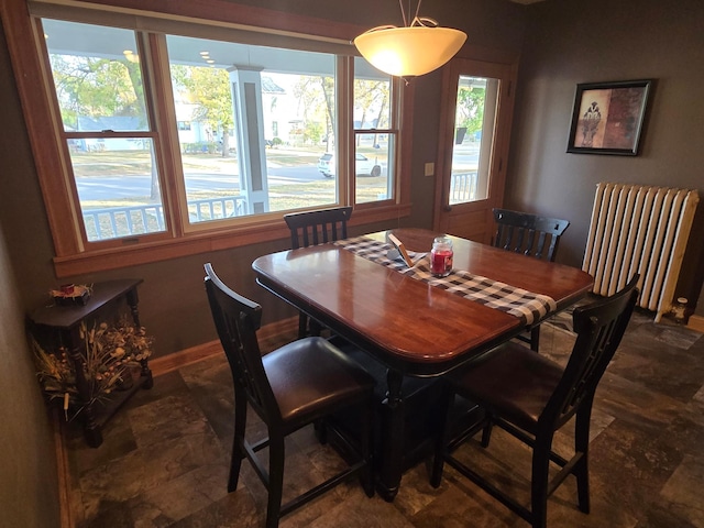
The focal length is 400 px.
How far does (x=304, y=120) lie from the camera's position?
300cm

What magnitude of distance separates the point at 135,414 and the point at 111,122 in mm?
1558

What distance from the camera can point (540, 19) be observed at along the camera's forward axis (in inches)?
143

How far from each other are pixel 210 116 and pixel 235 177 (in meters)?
0.55

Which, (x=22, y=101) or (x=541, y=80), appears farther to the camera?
(x=541, y=80)

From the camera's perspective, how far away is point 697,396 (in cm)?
225

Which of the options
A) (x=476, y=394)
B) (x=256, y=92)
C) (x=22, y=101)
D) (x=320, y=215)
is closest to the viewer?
(x=476, y=394)

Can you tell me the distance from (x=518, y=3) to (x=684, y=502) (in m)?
3.89

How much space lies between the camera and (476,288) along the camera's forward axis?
171 cm

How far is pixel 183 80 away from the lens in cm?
232

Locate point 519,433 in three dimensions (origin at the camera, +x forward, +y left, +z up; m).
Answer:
(1.63, -0.69, -0.70)

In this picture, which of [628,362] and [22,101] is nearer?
[22,101]

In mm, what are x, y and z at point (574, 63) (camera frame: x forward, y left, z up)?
(3471, -1951, 1758)

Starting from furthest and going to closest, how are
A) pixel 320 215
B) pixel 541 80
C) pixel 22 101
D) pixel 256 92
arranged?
pixel 541 80, pixel 256 92, pixel 320 215, pixel 22 101

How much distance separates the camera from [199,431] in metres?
2.01

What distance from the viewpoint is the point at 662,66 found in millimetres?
2971

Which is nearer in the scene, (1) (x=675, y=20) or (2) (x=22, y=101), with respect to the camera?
(2) (x=22, y=101)

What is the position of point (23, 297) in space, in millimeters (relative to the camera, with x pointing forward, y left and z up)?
(1963, 1626, -166)

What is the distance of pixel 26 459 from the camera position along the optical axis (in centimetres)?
114

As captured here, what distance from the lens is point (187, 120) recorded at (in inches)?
94.2

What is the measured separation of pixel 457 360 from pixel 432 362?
11 cm

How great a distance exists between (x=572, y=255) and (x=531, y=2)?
2343mm

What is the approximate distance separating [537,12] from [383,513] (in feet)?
13.8
